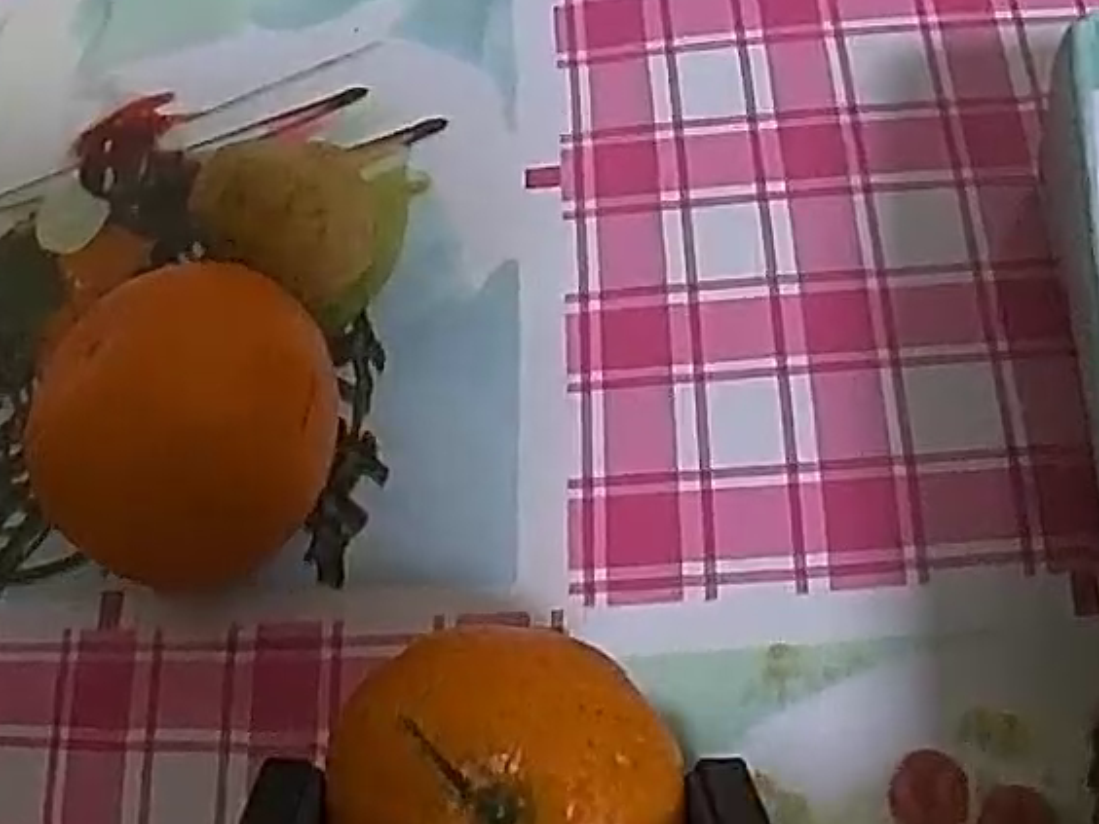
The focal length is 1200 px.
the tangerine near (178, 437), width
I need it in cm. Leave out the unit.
3.9
